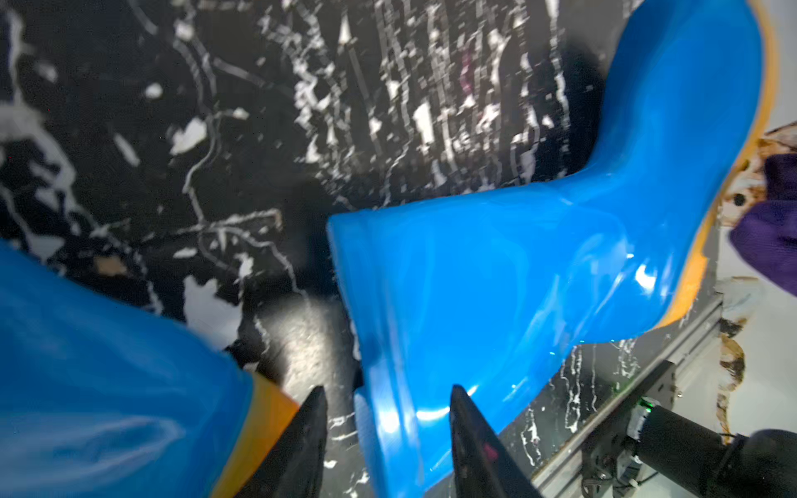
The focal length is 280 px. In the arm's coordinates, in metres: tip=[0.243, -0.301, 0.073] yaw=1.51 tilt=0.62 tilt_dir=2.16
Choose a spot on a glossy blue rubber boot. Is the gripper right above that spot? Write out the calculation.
Glossy blue rubber boot: pixel (480, 281)
Where the gripper would land: (362, 369)
Gap right in the picture ≈ 0.062 m
Gap up in the picture ≈ 0.028 m
Picture right, in the arm's axes = (cos(yaw), sin(yaw)) = (cos(1.51), sin(1.51)) = (0.061, 0.998)
Picture up, in the arm's axes = (-sin(yaw), cos(yaw)) = (-0.998, 0.061)
Move = gap right × picture right + gap up × picture up = 0.062 × (0.061, 0.998) + 0.028 × (-0.998, 0.061) = (-0.024, 0.064) m
Goal = tip + move = (0.243, -0.301) + (-0.024, 0.064) = (0.219, -0.237) m
Length of the move = √((-0.024)² + 0.064²) = 0.068 m
Lined up (within 0.02 m)? 0.068 ≥ 0.02, so no
